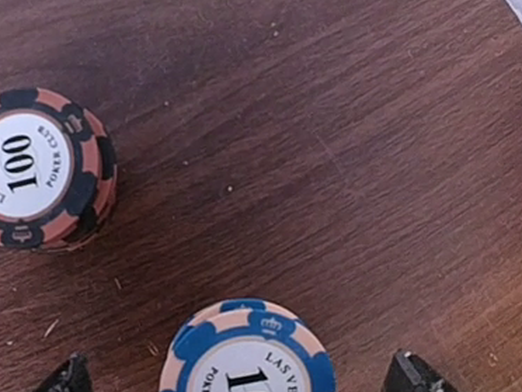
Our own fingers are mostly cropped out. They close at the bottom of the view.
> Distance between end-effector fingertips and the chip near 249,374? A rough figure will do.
12 mm.
